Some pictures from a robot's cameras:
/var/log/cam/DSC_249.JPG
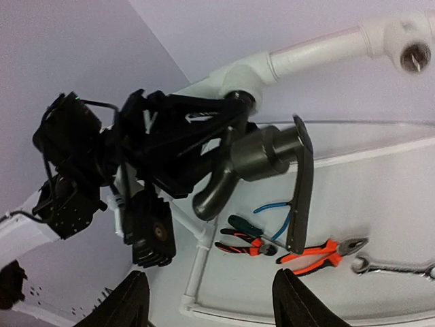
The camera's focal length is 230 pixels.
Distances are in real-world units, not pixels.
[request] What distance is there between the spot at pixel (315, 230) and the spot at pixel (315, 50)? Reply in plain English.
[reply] A straight line from the spot at pixel (315, 230) to the spot at pixel (315, 50) would be 0.398 metres long.
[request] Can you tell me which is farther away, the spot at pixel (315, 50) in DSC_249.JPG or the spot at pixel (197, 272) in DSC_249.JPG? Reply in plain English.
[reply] As for the spot at pixel (315, 50) in DSC_249.JPG and the spot at pixel (197, 272) in DSC_249.JPG, the farther away is the spot at pixel (197, 272) in DSC_249.JPG.
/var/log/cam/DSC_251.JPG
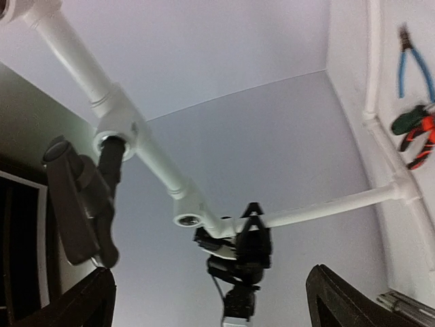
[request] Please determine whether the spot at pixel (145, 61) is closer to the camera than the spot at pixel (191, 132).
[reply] yes
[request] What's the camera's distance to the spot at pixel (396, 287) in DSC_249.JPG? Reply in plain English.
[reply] The image puts the spot at pixel (396, 287) in DSC_249.JPG at a depth of 0.286 metres.
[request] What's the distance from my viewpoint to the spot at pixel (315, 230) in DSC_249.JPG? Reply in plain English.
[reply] The camera is separated from the spot at pixel (315, 230) in DSC_249.JPG by 0.456 metres.
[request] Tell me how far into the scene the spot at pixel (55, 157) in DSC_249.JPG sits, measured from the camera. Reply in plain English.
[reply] The spot at pixel (55, 157) in DSC_249.JPG lies at roughly 0.211 metres from the camera.
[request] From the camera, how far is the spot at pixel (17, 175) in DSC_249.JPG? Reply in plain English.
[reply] Looking through the camera, the spot at pixel (17, 175) in DSC_249.JPG is about 0.437 metres away.
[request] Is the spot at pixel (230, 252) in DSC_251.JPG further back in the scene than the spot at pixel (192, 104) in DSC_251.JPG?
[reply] no
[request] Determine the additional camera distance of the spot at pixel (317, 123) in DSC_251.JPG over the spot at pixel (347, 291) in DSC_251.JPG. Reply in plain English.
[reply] The depth of the spot at pixel (317, 123) in DSC_251.JPG exceeds that of the spot at pixel (347, 291) in DSC_251.JPG by 0.607 metres.
